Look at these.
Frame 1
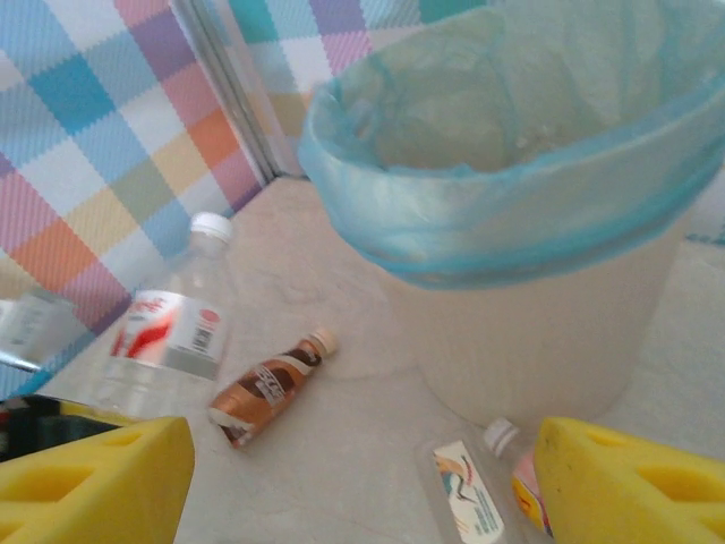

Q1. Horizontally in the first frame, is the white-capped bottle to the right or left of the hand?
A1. left

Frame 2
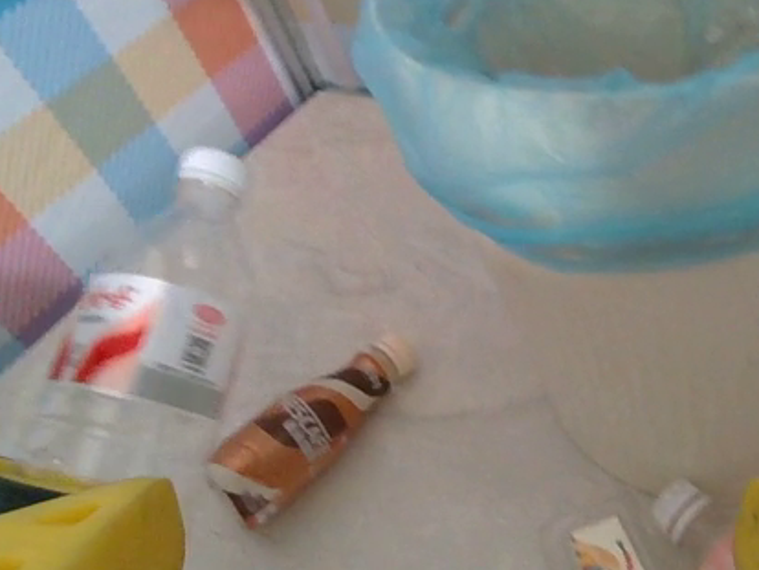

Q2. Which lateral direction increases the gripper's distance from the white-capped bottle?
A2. right

